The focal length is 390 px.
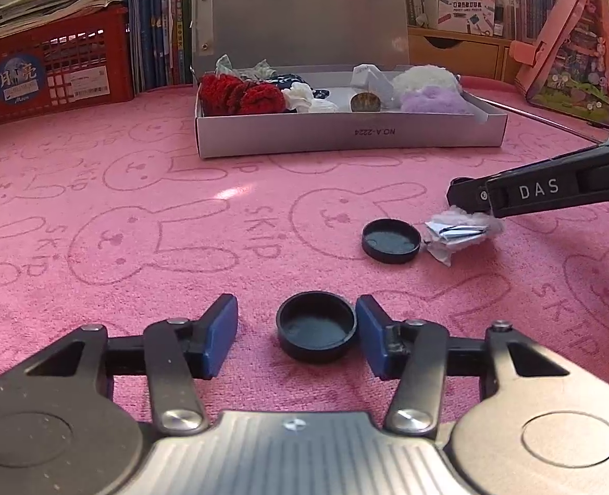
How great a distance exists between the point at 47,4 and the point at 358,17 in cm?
44.9

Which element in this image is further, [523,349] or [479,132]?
[479,132]

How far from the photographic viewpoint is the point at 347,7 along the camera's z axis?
0.49 m

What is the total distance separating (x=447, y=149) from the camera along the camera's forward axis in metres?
0.34

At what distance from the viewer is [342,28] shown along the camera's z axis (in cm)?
49.7

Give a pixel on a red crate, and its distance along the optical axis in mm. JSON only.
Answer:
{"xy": [32, 73], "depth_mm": 431}

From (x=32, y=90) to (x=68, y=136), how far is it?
7.42 inches

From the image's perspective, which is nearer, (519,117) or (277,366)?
(277,366)

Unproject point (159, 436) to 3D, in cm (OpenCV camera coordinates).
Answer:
(-2.4, 3.2, 5.7)

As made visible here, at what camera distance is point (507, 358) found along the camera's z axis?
80 mm

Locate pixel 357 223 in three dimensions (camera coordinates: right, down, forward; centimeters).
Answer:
(3.2, -1.5, 23.7)

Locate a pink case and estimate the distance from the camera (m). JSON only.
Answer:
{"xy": [574, 58], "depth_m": 0.452}

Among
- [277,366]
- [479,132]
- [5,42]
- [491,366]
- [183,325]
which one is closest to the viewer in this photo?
[491,366]

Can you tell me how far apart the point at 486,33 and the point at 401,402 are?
69.4 cm

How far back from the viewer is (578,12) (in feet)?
1.30

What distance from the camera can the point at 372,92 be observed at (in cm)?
41.0

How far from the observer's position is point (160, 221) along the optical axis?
0.23m

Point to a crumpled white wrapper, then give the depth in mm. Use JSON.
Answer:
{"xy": [462, 232], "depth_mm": 200}

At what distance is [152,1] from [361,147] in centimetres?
38.4

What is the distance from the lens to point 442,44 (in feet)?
1.81
